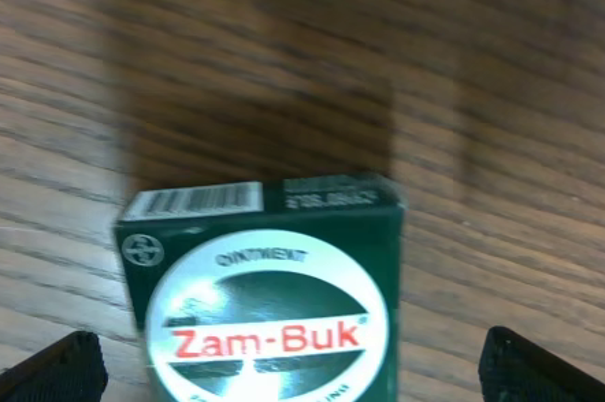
In the gripper's frame, what is the left/right and up/down move toward the dark green Zam-Buk ointment box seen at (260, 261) in centimeters?
0.3 centimeters to the left, then 1.6 centimeters up
Tell me how much farther the gripper must advance to line up with the dark green Zam-Buk ointment box. Answer in centimeters.
1.0 centimeters
